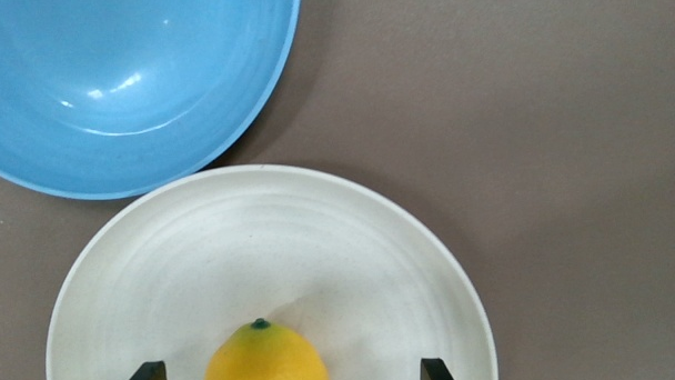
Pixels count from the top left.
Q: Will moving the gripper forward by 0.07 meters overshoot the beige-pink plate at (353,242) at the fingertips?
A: yep
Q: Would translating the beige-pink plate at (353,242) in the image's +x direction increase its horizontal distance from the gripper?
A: yep
